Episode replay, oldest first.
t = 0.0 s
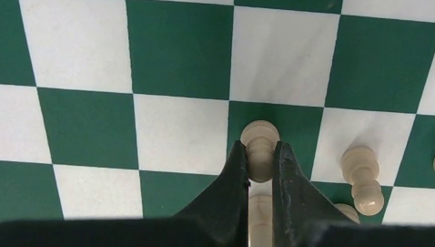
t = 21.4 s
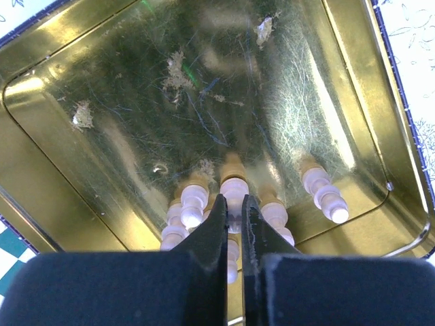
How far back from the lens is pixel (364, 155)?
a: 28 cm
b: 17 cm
b: 17 cm
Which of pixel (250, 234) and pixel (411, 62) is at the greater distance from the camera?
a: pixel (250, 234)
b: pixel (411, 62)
b: pixel (411, 62)
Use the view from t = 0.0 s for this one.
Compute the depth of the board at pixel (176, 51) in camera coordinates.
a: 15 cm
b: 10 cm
a: 15 cm
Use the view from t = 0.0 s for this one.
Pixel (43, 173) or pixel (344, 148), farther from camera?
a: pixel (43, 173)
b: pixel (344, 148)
a: pixel (43, 173)
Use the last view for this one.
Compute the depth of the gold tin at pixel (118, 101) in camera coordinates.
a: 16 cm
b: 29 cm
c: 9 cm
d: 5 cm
a: 16 cm
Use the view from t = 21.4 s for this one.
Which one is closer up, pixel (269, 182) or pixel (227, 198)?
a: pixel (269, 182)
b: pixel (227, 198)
b: pixel (227, 198)
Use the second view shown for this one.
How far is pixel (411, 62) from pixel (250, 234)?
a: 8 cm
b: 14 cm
b: 14 cm
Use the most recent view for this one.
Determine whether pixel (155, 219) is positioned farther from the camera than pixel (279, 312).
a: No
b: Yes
b: Yes
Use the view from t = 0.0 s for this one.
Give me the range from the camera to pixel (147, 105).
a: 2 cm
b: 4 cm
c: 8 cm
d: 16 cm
d: 16 cm
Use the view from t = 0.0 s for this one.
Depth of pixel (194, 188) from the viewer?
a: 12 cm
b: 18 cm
b: 18 cm
